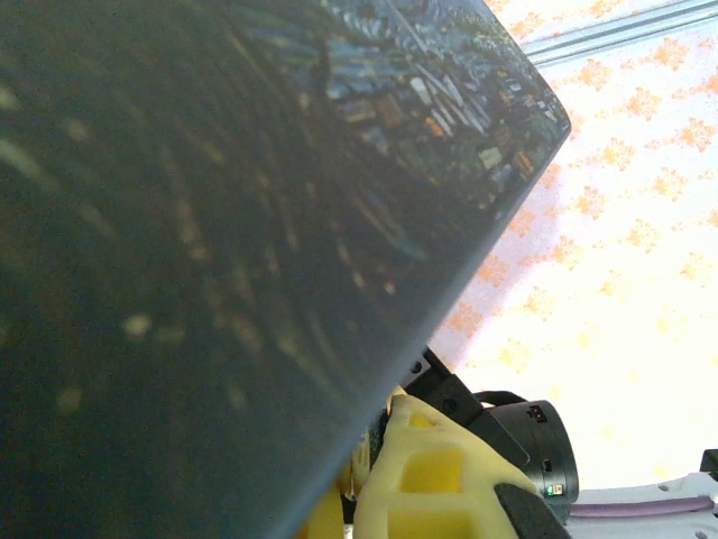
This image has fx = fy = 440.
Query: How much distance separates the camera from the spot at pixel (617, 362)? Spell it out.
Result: sixty-nine centimetres
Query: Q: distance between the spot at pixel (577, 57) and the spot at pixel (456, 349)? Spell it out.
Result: fifty-four centimetres
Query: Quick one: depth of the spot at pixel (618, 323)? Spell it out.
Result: sixty-nine centimetres
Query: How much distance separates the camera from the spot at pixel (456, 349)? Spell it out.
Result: seventy-two centimetres
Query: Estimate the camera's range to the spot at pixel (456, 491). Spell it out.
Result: seven centimetres
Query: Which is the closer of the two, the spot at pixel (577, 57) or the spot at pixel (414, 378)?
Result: the spot at pixel (414, 378)
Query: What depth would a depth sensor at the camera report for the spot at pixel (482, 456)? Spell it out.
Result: seven centimetres
